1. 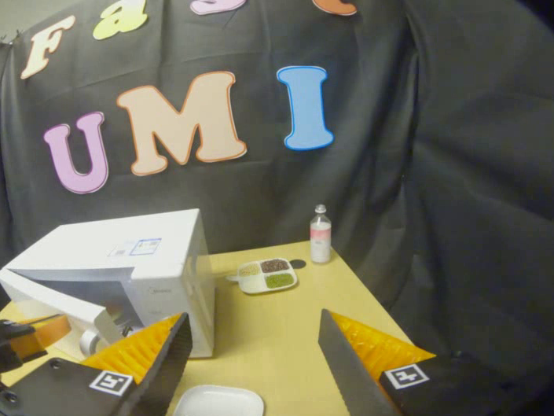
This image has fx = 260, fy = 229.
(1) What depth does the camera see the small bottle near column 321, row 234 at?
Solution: About 70.2 centimeters.
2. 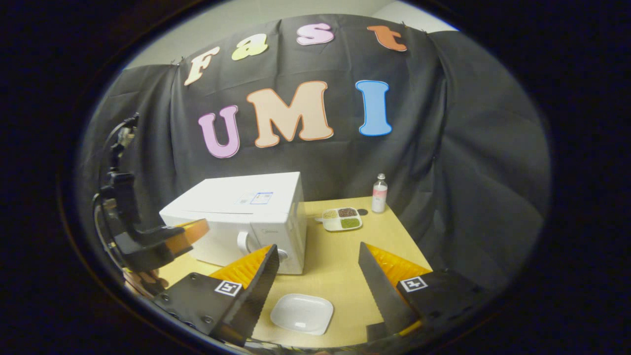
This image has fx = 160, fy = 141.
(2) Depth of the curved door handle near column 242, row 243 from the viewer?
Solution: About 28.2 centimeters.
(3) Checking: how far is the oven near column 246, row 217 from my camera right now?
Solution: About 30.2 centimeters.
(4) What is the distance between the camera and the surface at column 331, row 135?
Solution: About 67.7 centimeters.
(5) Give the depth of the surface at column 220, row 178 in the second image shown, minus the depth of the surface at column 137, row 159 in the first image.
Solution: -13.0 centimeters.
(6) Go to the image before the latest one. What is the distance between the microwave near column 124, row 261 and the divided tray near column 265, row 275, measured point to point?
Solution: About 42.2 centimeters.
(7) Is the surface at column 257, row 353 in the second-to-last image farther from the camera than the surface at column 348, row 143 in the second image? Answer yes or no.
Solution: No.
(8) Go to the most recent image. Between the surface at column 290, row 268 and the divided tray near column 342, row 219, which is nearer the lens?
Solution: The surface at column 290, row 268.
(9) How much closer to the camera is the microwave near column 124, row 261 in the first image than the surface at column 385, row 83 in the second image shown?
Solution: 19.7 centimeters.
